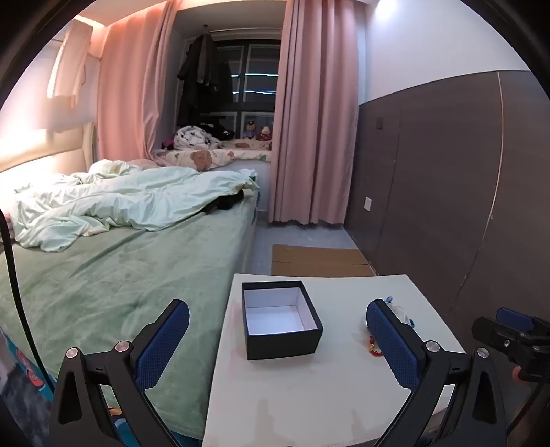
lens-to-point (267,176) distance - 1.76 meters.
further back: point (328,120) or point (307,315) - Point (328,120).
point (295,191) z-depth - 1.75 meters.
